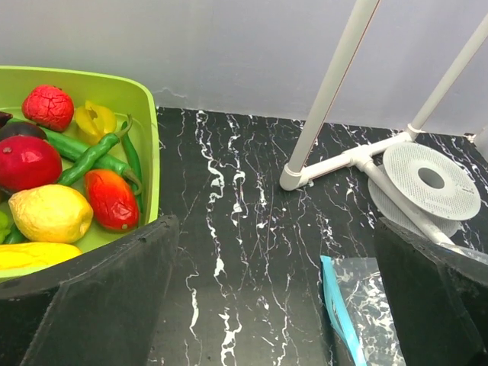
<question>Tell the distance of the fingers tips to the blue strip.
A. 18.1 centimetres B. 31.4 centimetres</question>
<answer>B</answer>
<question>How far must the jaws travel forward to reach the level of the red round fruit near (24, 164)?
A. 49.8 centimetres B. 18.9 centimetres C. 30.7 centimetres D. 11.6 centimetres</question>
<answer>B</answer>
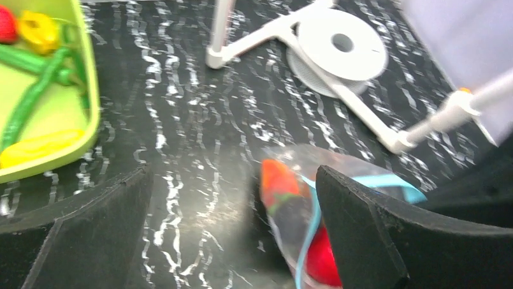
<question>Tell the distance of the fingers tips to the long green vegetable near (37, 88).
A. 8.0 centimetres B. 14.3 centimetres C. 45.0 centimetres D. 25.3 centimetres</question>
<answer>C</answer>
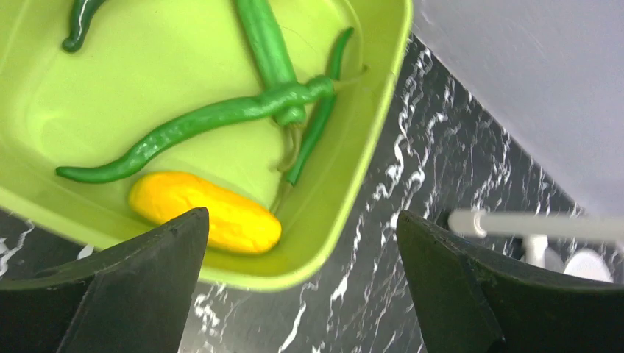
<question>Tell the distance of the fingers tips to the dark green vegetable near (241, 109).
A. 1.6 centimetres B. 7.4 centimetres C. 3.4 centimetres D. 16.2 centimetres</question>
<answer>D</answer>
